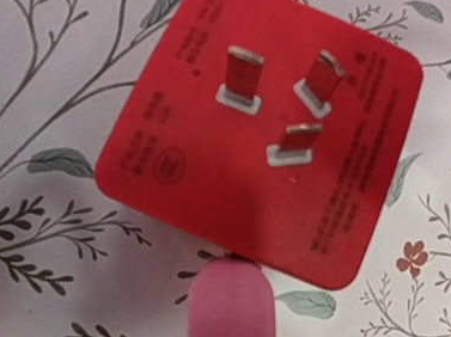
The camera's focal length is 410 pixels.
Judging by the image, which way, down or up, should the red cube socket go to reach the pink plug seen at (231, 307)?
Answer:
Down
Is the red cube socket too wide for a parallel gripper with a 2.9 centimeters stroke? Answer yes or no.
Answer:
Yes
